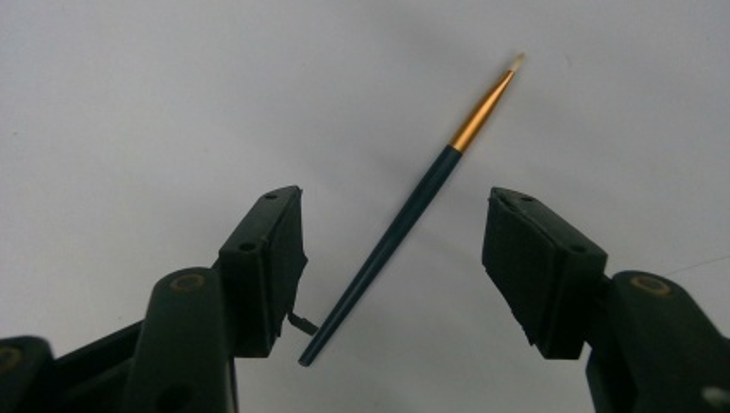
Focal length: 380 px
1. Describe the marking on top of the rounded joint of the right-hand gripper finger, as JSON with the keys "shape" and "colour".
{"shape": "ring", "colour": "brown"}
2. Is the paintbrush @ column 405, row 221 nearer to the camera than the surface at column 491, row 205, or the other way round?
surface at column 491, row 205
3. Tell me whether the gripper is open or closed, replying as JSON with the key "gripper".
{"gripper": "open"}
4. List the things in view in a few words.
A paintbrush, two gripper fingers, a pale surface
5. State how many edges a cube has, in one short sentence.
A cube has twelve edges.
